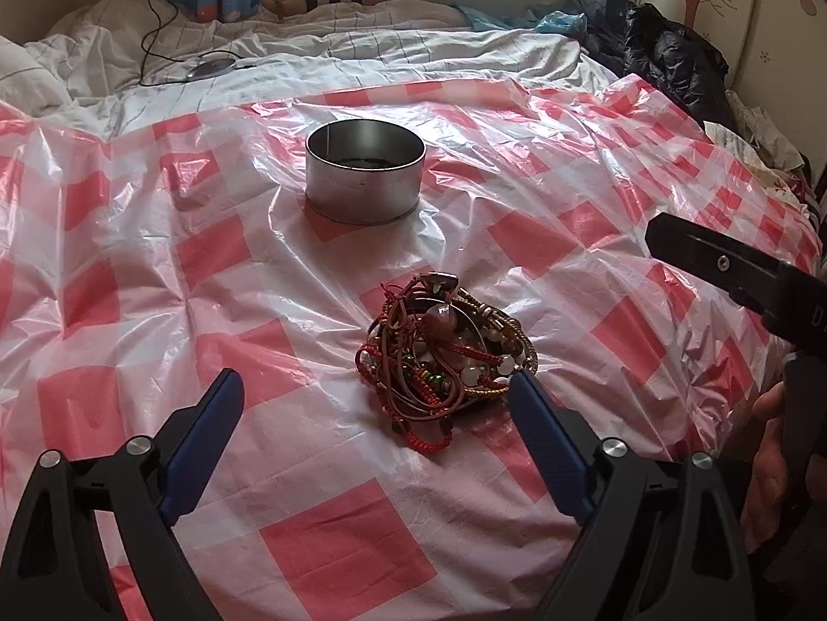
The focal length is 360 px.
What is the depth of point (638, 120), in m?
0.58
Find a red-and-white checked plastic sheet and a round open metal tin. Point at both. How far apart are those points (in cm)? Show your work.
Red-and-white checked plastic sheet: at (146, 258), depth ≈ 22.4 cm
Round open metal tin: at (365, 179), depth ≈ 24.6 cm
Offset across the image ≈ 17.1 cm
Depth offset = 24.6 − 22.4 = 2.2 cm
Total distance = √(offset across the image² + depth offset²) = √(17.1² + 2.2²) = 17.2 cm
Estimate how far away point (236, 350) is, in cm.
17.9
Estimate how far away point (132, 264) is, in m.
0.22
